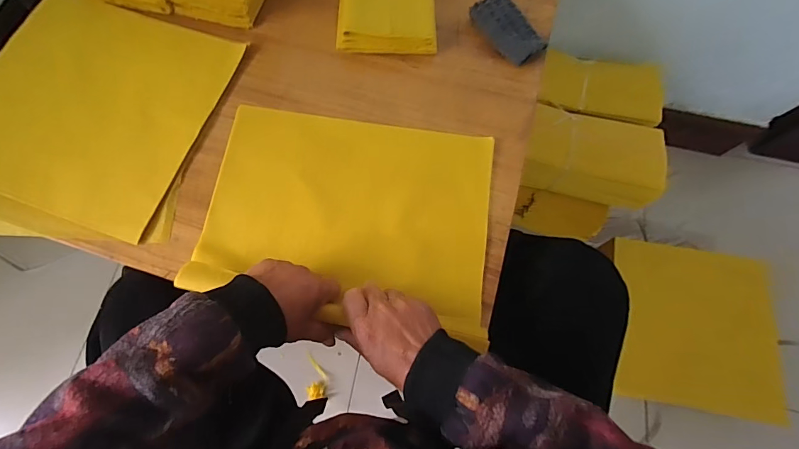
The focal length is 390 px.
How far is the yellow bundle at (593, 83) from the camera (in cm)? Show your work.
Edge pixels: (542, 76), (664, 98)
Real size ~ 24.0 cm
Size in the image = sqrt((664 - 542)**2 + (98 - 76)**2) = 124 px
Depth = focal length * real size / size in the image = 390 * 24.0 / 124 = 75.5 cm
